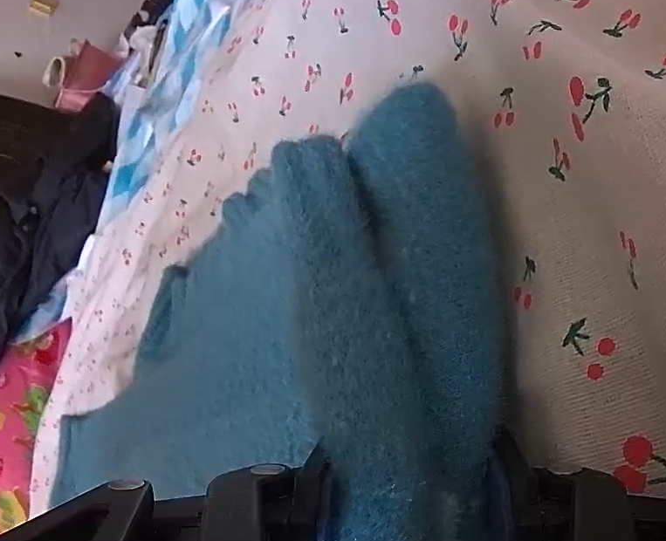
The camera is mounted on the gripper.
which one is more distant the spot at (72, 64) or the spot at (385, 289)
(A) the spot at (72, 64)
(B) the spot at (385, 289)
A

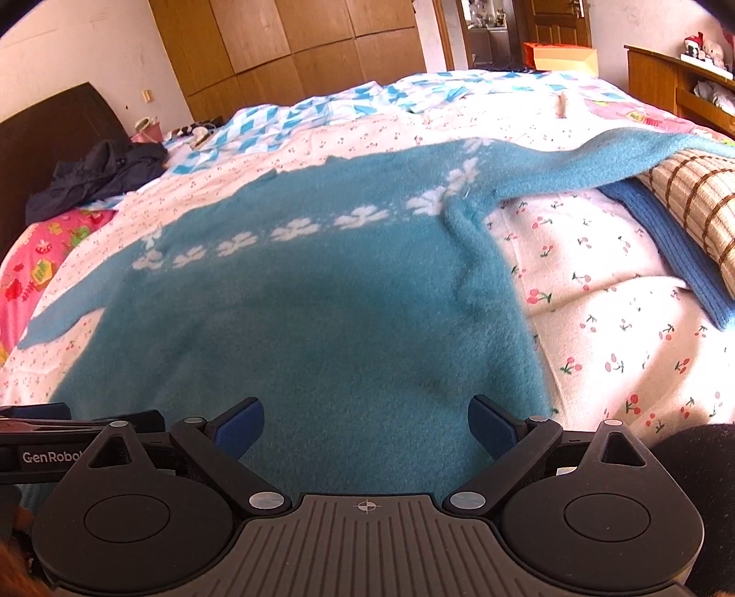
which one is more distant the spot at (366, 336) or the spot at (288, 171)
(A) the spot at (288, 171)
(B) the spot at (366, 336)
A

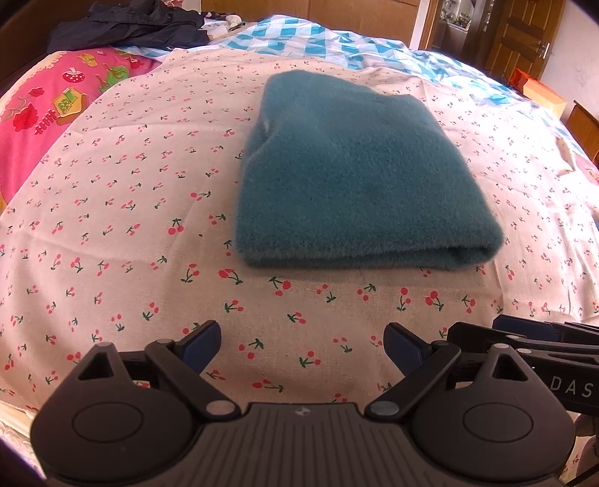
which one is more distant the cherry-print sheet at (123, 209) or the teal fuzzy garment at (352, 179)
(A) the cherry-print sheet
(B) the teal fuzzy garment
A

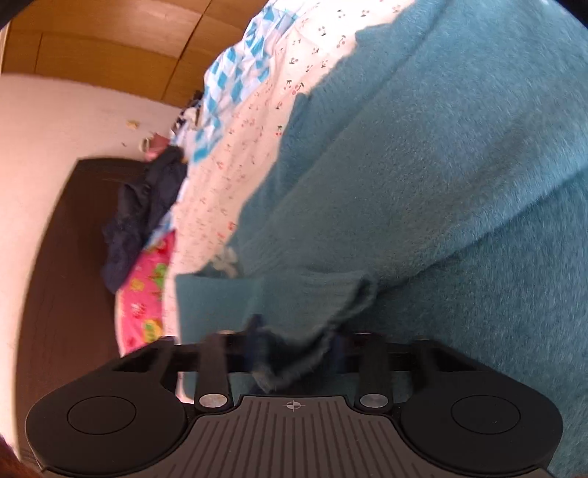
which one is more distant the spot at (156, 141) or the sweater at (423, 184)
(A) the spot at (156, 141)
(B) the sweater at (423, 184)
A

